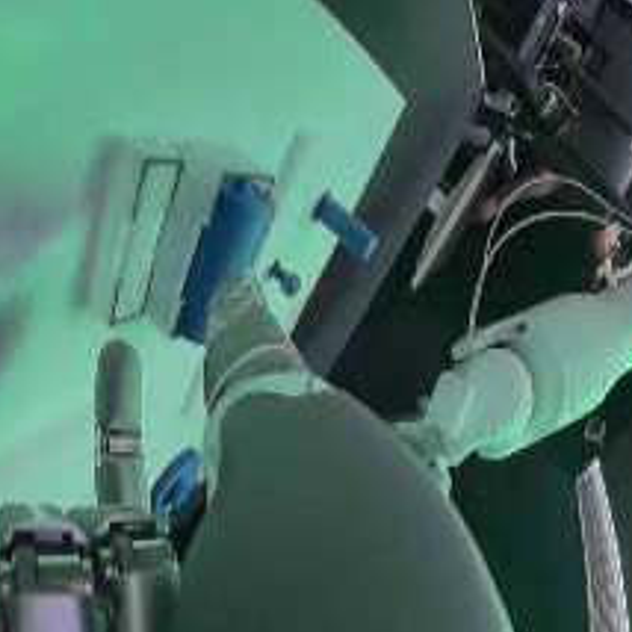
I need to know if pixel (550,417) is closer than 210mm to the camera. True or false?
false
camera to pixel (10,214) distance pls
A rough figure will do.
I'd say 9cm.
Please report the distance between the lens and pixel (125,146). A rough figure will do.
About 12cm from the camera.
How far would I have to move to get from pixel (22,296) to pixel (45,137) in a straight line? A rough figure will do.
Close to 4cm.
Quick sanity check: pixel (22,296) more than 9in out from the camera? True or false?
false
